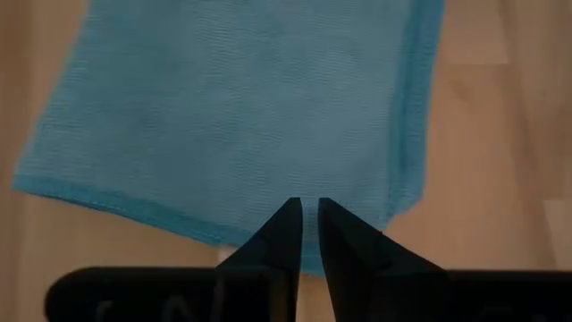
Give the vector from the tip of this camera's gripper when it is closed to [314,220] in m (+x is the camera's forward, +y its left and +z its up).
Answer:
(0.017, -0.001, -0.006)

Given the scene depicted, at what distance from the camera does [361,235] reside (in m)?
0.074

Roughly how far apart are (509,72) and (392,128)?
84 millimetres

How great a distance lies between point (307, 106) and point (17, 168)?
4.69 inches

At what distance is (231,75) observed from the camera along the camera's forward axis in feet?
0.432

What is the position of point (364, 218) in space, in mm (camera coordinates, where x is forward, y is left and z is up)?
(132, -34, -25)

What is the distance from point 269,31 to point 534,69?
153 millimetres

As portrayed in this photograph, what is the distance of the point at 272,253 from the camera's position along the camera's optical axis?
0.064 meters

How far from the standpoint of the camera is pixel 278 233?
74mm

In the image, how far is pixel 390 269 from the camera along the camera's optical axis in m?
0.057

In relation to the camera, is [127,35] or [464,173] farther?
[464,173]

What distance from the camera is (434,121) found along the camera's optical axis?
147mm

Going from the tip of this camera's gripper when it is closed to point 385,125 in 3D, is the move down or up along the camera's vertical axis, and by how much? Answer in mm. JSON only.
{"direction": "up", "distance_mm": 38}

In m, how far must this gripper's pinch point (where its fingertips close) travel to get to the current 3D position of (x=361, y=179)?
0.036

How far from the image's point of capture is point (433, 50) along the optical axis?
0.150 metres

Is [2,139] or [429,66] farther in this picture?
[429,66]

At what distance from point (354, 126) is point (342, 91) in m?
0.018

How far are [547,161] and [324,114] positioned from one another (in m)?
0.128

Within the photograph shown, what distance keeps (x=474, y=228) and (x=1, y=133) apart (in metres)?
0.210

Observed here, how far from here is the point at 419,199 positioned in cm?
13.9

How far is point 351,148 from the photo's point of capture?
0.441ft

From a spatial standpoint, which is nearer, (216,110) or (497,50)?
(216,110)

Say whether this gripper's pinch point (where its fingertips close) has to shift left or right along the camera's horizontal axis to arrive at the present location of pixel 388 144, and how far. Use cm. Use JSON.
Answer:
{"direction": "right", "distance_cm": 3.8}

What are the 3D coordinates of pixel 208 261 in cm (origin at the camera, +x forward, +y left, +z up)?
(11.8, 3.3, -4.0)

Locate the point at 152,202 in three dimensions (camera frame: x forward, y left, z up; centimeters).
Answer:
(11.8, 5.6, -1.6)
